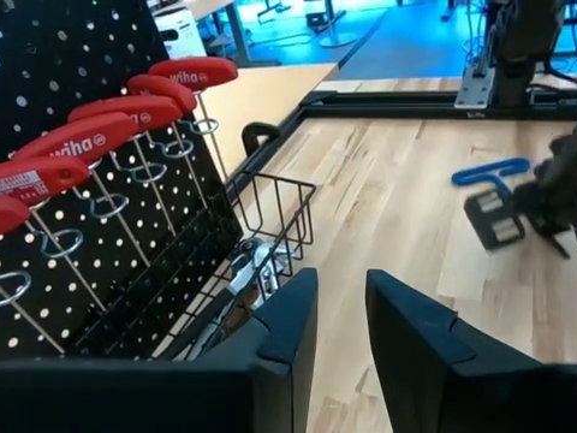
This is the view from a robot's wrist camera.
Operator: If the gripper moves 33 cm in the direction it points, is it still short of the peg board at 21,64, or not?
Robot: no
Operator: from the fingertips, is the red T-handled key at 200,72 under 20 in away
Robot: yes
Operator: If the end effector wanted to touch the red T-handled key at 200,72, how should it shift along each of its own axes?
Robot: left 9.8 cm, up 6.0 cm and forward 24.2 cm
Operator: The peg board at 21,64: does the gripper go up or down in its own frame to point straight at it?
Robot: up
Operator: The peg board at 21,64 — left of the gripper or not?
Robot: yes
